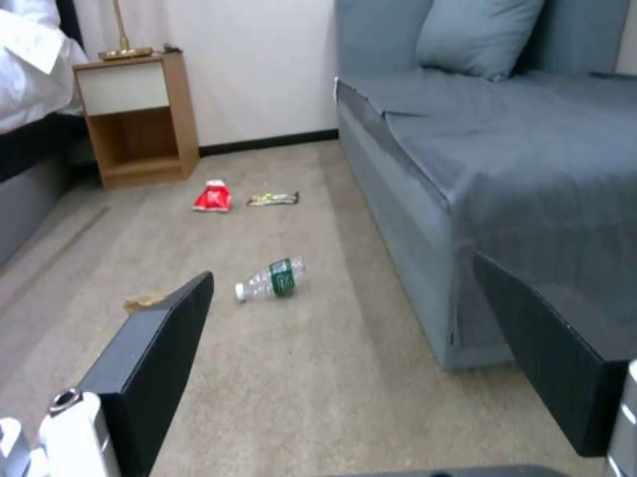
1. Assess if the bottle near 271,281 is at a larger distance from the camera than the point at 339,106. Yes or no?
no
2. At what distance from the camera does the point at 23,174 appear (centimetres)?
The point at 23,174 sits about 124.0 centimetres away.
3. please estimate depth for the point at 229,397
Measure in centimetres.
61.0 centimetres from the camera.
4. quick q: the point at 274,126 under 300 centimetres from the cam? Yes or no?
yes
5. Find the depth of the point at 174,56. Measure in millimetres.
1583 millimetres or so.
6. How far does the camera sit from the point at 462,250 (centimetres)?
It's about 45.2 centimetres away.
